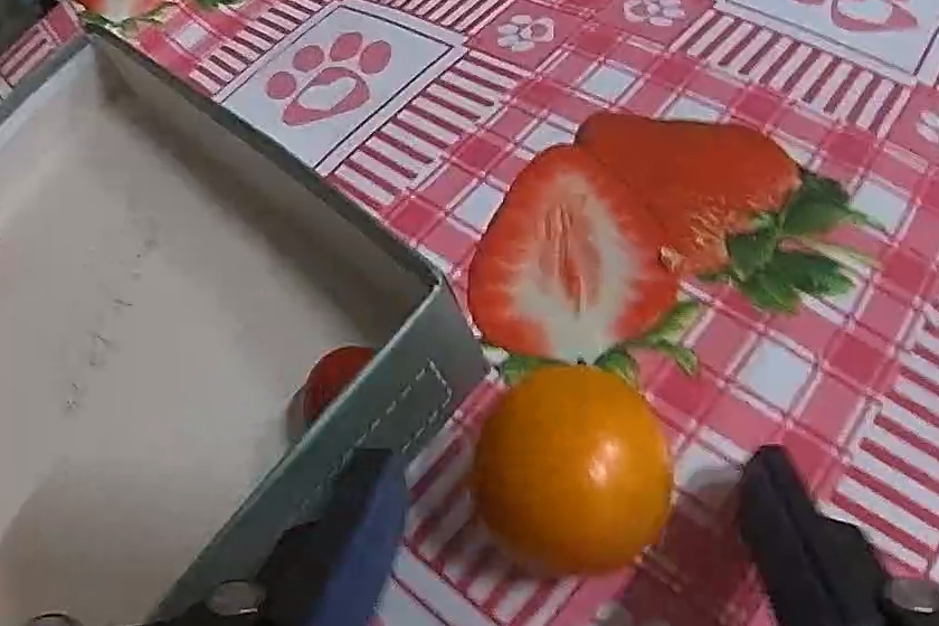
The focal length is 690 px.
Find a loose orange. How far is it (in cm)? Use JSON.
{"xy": [572, 467], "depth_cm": 10.1}
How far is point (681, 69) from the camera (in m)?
0.186
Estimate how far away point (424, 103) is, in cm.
19.5
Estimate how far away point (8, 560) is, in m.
0.126
